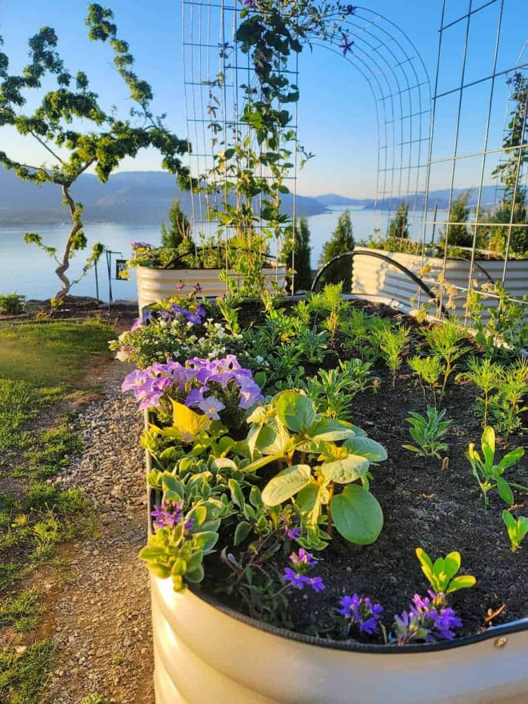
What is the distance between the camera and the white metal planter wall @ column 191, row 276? 13.2 feet
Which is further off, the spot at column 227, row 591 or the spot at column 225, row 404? The spot at column 225, row 404
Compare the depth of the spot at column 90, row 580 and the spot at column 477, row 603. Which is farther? The spot at column 90, row 580
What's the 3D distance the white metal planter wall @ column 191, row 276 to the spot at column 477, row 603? 9.3 feet
